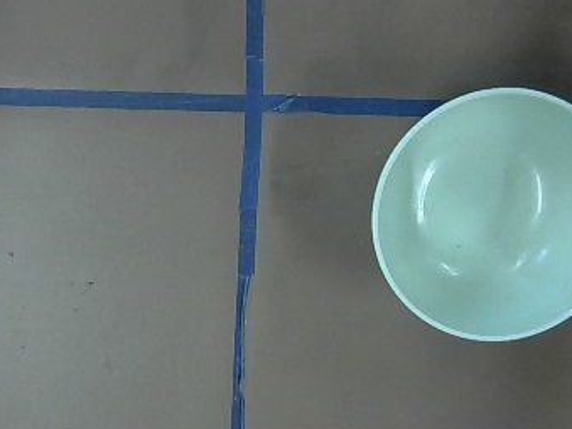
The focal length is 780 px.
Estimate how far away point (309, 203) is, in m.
0.465
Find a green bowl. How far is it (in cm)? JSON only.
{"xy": [500, 206], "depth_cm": 46.3}
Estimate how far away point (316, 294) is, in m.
0.474
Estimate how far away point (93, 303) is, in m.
0.473
